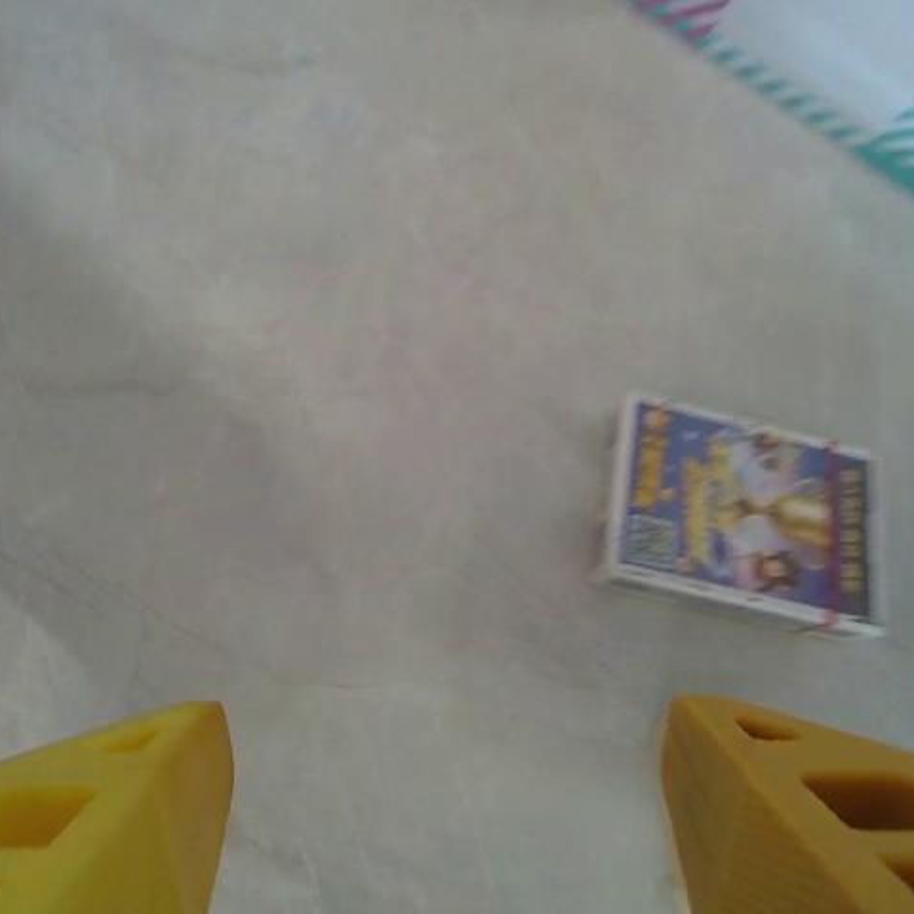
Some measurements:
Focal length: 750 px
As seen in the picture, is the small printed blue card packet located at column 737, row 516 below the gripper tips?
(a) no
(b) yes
a
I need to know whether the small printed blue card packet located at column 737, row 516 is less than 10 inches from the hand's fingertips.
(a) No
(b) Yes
b
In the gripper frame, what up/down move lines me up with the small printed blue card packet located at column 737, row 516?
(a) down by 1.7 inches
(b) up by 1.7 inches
a
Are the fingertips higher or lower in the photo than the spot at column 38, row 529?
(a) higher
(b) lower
b
